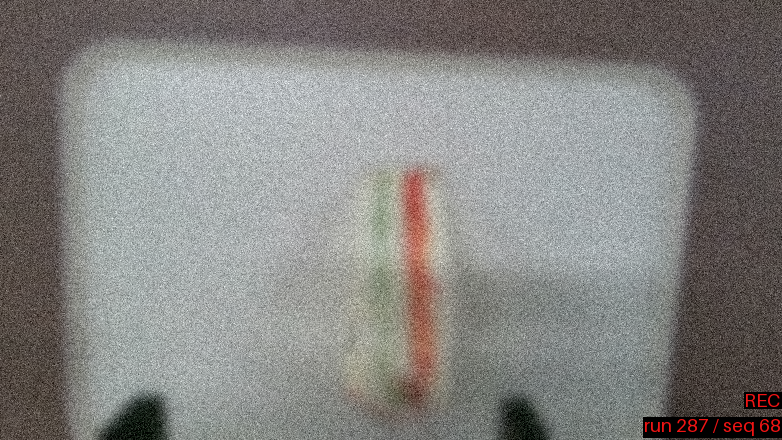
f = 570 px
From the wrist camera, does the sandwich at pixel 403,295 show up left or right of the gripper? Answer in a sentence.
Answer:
I'm going with right.
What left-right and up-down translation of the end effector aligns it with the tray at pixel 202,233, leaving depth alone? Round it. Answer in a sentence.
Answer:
Go 10 centimetres to the left and 1 centimetre up.
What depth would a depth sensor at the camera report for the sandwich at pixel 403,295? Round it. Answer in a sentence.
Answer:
That's 29 centimetres.
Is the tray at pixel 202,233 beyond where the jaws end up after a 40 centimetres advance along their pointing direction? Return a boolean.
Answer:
false
